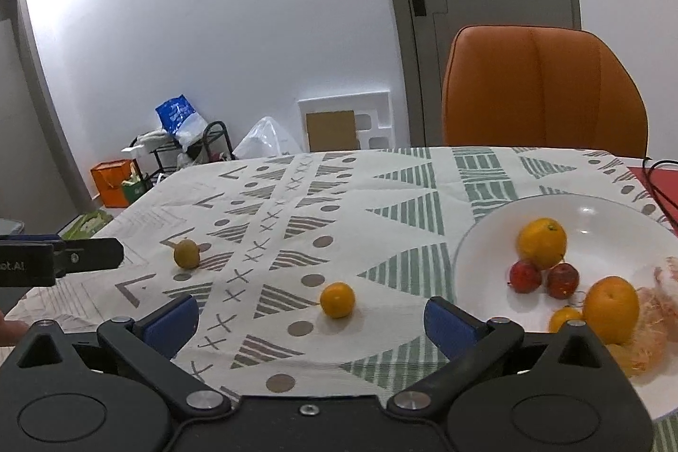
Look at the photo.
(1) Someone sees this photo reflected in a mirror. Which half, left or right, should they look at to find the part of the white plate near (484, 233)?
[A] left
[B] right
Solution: A
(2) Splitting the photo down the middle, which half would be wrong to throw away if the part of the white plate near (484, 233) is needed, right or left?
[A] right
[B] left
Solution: A
